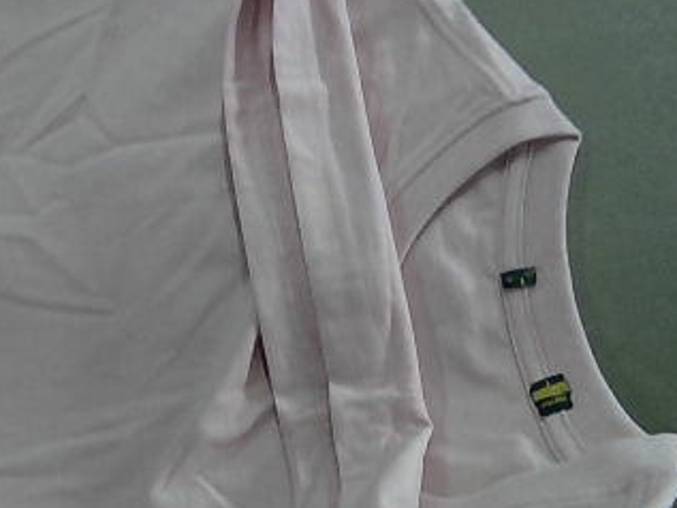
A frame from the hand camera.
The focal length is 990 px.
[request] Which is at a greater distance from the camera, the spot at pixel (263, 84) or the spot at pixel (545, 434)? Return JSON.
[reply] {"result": "spot at pixel (263, 84)"}
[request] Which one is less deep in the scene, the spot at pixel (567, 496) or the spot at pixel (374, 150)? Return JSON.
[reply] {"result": "spot at pixel (567, 496)"}
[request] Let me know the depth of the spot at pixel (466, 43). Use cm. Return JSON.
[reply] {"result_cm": 37.4}
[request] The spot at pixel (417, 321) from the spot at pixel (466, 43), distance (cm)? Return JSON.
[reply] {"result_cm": 11.1}
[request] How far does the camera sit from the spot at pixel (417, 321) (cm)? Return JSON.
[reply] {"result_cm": 33.6}
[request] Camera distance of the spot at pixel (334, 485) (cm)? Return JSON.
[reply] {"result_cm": 31.7}
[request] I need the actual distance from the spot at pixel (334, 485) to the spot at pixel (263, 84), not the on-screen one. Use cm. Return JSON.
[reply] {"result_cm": 15.4}
